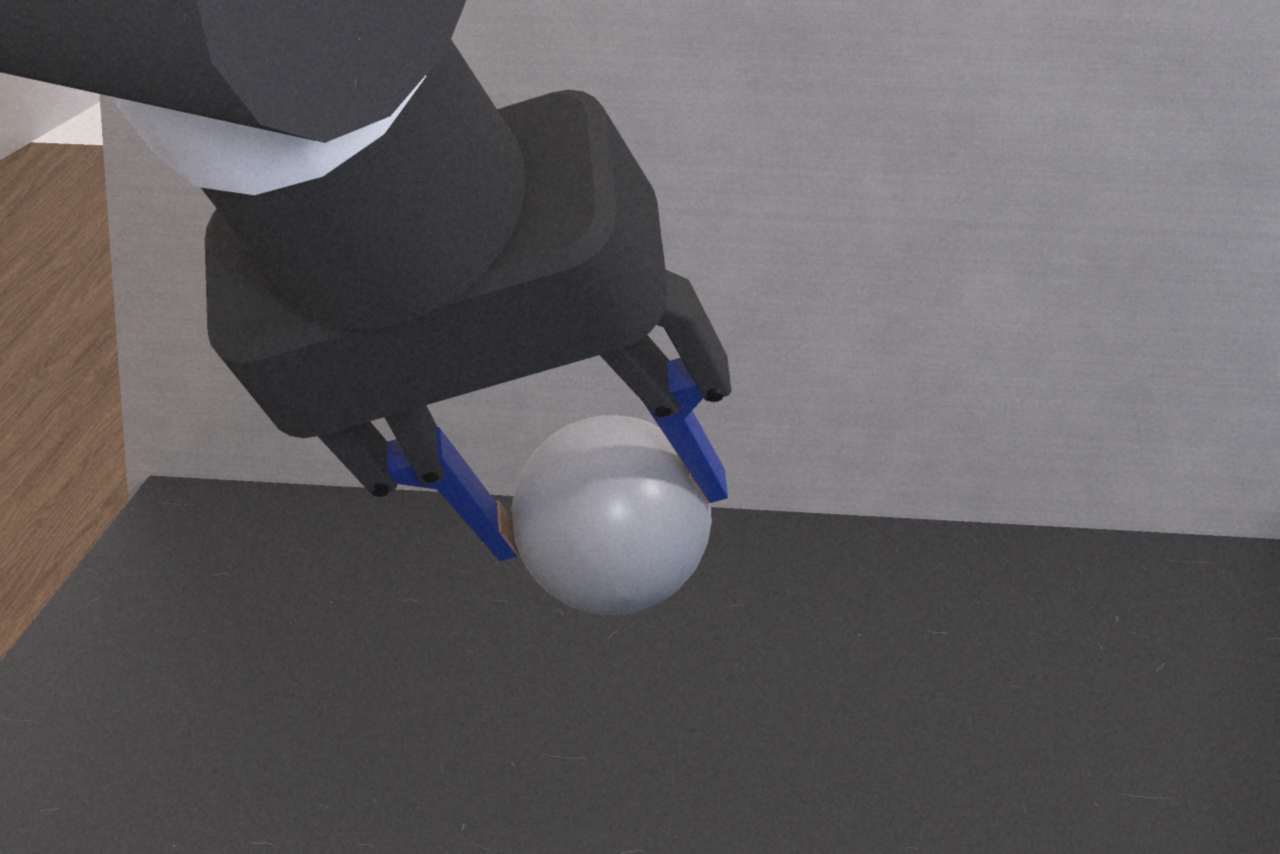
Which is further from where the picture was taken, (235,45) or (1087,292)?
(1087,292)

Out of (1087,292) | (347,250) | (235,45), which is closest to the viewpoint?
(235,45)

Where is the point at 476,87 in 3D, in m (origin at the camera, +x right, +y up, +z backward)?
(-0.040, 0.084, -1.013)

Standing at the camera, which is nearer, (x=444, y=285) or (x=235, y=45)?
(x=235, y=45)

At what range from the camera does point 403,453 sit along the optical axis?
1132mm

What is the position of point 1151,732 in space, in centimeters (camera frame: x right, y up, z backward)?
(21.4, -12.8, -171.9)

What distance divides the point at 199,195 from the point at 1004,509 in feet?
1.340

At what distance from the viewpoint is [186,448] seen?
199.8cm

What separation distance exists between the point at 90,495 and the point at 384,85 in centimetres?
333.0

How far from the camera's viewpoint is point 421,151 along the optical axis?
0.986 metres

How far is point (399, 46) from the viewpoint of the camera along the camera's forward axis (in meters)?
0.931

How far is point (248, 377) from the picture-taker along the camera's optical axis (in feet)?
3.450

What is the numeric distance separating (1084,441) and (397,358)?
0.901 m

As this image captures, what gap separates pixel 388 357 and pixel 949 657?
30.72 inches

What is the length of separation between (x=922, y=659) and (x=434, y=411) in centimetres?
30.3

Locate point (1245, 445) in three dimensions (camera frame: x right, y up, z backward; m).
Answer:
(0.279, -0.009, -1.892)

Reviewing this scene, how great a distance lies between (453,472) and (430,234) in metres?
0.144

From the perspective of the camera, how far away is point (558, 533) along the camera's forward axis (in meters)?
1.143

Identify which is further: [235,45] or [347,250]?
[347,250]

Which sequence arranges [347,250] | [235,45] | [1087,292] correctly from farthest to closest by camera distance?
1. [1087,292]
2. [347,250]
3. [235,45]

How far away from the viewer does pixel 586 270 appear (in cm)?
102.5

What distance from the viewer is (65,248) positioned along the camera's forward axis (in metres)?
4.947

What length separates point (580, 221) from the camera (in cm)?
102.4
